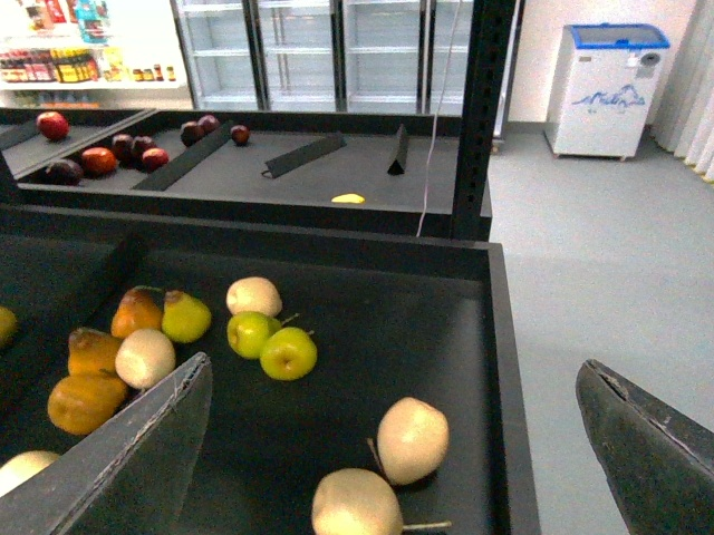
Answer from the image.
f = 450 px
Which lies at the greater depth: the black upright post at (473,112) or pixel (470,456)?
the black upright post at (473,112)

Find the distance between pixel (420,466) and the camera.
48.1cm

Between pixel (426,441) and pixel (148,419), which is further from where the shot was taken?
pixel (426,441)

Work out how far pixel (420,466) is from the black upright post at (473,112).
55.1cm

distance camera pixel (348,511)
42.0cm

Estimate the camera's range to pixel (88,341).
62.5cm

